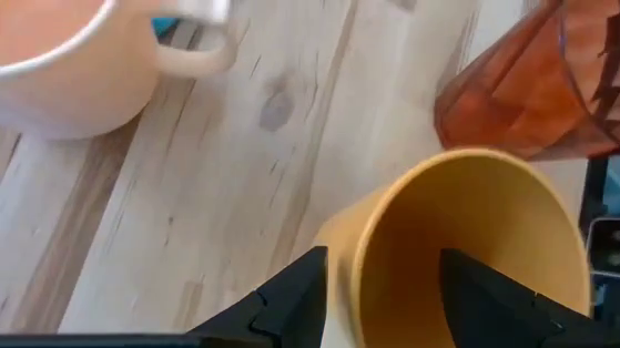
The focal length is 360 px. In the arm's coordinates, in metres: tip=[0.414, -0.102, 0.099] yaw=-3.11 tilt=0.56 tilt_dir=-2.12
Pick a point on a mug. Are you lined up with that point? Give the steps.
Mug: at (74, 90)
Going straight down, the gripper lands at: (312, 255)
Gap right in the image ≈ -0.100 m
Gap up in the image ≈ 0.059 m
Image right, in the arm's axes = (cos(yaw), sin(yaw)) = (cos(-3.11), sin(-3.11)) = (-1.000, -0.032)
Image up, in the arm's axes = (-sin(yaw), cos(yaw)) = (0.032, -1.000)
Move = gap right · image right + gap up · image up = -0.100 · (-1.000, -0.032) + 0.059 · (0.032, -1.000) = (0.102, -0.056) m
Target = tip + move = (0.414, -0.102) + (0.102, -0.056) = (0.516, -0.158) m
Distance to move = √(0.102² + (-0.056)²) = 0.116 m
Lined up (within 0.02 m)? 0.116 ≥ 0.02, so no
